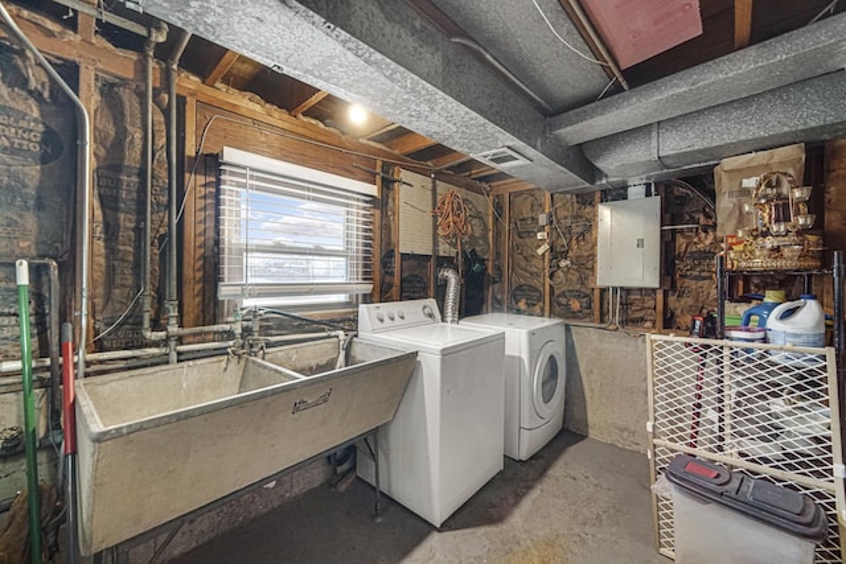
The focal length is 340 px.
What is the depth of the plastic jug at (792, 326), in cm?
155.8
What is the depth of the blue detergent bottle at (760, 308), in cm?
176.1
